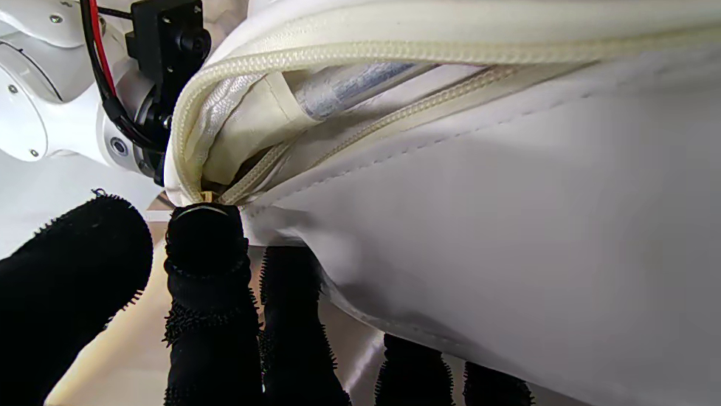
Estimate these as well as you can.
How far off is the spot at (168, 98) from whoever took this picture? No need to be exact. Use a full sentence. The distance between the lens and the spot at (168, 98) is 22 cm.
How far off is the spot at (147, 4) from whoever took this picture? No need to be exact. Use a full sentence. The distance between the lens and the spot at (147, 4) is 20 cm.
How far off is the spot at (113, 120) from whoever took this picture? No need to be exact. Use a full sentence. The distance between the lens and the spot at (113, 120) is 21 cm.
